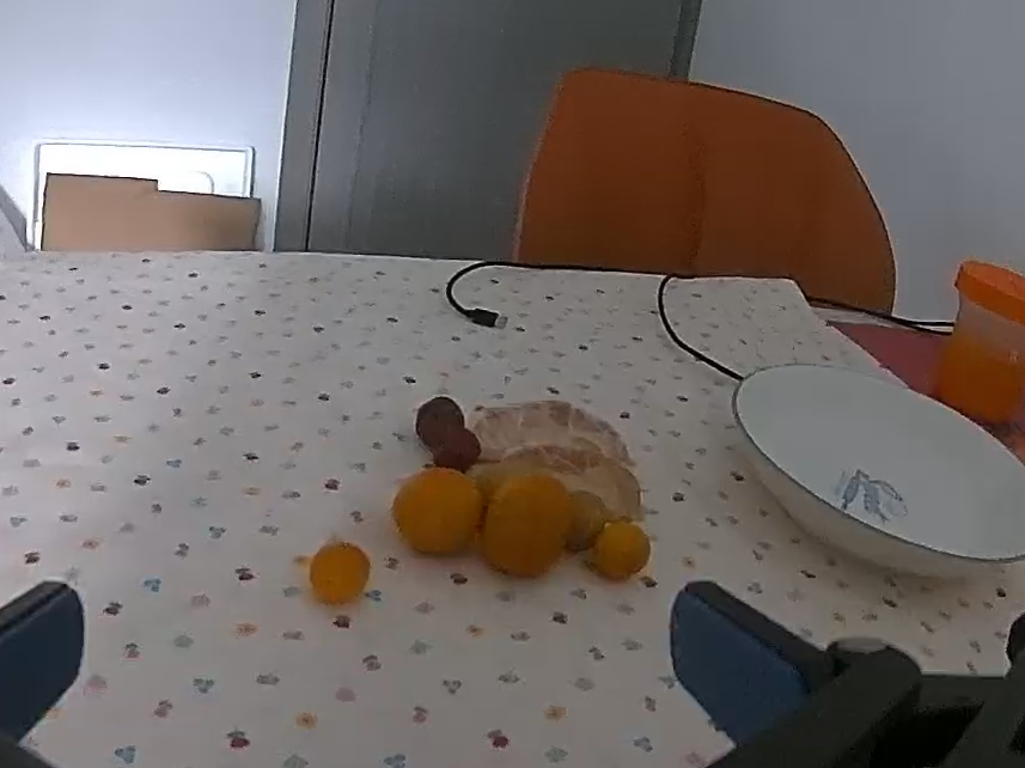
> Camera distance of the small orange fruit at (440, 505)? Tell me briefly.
The range from the camera to the small orange fruit at (440, 505) is 14.7 inches.
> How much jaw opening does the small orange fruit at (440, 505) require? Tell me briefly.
The small orange fruit at (440, 505) has a width of 1.5 inches.
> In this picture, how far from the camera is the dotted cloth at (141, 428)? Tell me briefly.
The estimated depth of the dotted cloth at (141, 428) from the camera is 17.4 inches.
